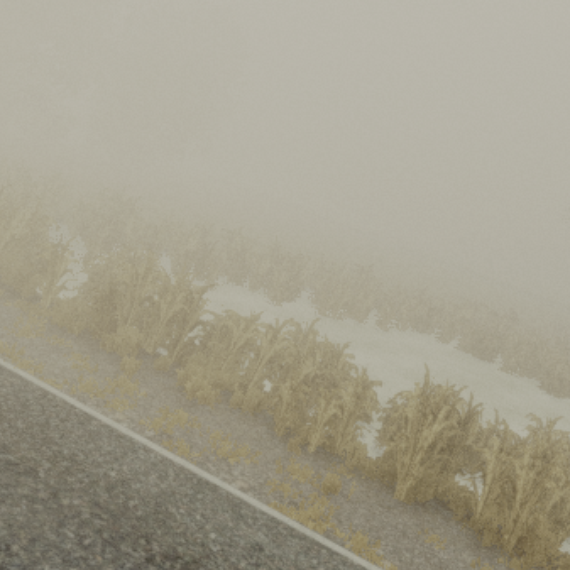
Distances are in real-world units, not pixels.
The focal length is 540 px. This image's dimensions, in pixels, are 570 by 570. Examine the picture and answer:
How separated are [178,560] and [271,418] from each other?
4.59 meters

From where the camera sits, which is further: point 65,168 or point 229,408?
point 65,168

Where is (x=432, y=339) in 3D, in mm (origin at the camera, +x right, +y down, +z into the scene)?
(6696, 2380, 23819)

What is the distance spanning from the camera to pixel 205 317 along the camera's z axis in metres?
17.9

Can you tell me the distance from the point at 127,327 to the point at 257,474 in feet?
16.9

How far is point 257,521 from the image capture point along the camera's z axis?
7341 mm

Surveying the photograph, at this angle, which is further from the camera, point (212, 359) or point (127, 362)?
point (212, 359)

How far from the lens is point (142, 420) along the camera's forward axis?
912cm

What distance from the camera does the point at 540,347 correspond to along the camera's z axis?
21.0 metres

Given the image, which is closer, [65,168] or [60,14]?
[65,168]

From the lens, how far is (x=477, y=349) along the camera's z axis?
851 inches

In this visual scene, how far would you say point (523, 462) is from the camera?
8.64 metres

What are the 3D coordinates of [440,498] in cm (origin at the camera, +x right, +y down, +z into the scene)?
(278, 371, 950)

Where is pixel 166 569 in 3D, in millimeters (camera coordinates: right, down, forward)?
(-1182, 2947, 6093)

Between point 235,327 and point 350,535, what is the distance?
17.8 ft

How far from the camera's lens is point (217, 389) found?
1064 cm

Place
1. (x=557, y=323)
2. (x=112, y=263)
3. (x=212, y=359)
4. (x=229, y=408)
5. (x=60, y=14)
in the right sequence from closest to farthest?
(x=229, y=408)
(x=212, y=359)
(x=112, y=263)
(x=557, y=323)
(x=60, y=14)

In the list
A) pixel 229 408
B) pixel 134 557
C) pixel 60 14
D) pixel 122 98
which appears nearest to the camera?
pixel 134 557

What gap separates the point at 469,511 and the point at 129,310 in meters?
7.96

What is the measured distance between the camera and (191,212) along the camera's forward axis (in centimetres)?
3342

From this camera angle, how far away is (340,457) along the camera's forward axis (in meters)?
9.99
